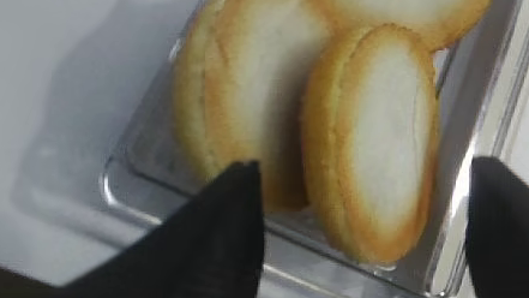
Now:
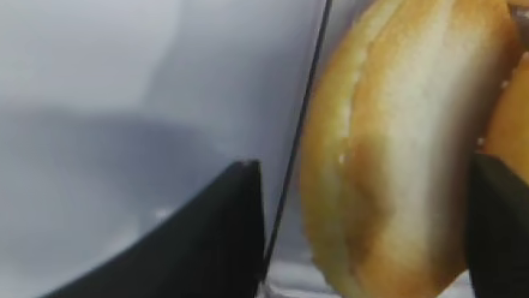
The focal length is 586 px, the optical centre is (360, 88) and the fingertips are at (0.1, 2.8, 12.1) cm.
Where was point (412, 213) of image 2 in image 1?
[251, 103]
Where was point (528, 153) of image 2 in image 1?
[327, 70]
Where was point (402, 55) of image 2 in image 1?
[266, 0]
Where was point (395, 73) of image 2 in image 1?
[259, 7]
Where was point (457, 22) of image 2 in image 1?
[306, 6]
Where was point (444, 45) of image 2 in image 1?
[295, 12]
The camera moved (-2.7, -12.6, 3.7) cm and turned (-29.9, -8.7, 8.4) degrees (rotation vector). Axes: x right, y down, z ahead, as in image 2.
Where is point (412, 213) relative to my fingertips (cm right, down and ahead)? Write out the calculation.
In image 1: (251, 103)
Lens distortion: small
Without the rotation = (251, 103) rotated by (29.9, 8.7, -8.4) degrees = (314, -214)
Parallax in y = -214 - 213 = -427 px
Pixels from centre = -214 - 88 = -302 px
Depth = (focal length × move down - pixels from centre × move ahead) / parallax = (586 × (-12.6) - (-302) × 3.7) / (-427) = (-7383.6 - (-1117.4)) / (-427) = -6266.2 / (-427) = 14.7 cm
Right of the camera = (x - centre x) × depth / focal length = (412 - 360) × 14.7 / 586 = 1.3 cm
Down from the camera = (y - centre y) × depth / focal length = (213 - 88) × 14.7 / 586 = 3.1 cm
From the fingertips = (right, down, depth) - fingertips = (1.3, 3.1, 14.7) - (0.1, 2.8, 12.1) = (1.2, 0.3, 2.6) cm
Would closing now pinch that exact spot? no
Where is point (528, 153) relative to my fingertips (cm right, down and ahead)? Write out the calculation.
In image 1: (327, 70)
Lens distortion: small
Without the rotation = (327, 70) rotated by (29.9, 8.7, -8.4) degrees = (392, -274)
Parallax in y = -274 - 153 = -427 px
Pixels from centre = -274 - 88 = -362 px
Depth = (focal length × move down - pixels from centre × move ahead) / parallax = (586 × (-12.6) - (-362) × 3.7) / (-427) = (-7383.6 - (-1339.4)) / (-427) = -6044.2 / (-427) = 14.2 cm
Right of the camera = (x - centre x) × depth / focal length = (528 - 360) × 14.2 / 586 = 4.1 cm
Down from the camera = (y - centre y) × depth / focal length = (153 - 88) × 14.2 / 586 = 1.6 cm
From the fingertips = (right, down, depth) - fingertips = (4.1, 1.6, 14.2) - (0.1, 2.8, 12.1) = (4.0, -1.2, 2.1) cm
Would closing now pinch that exact spot? no
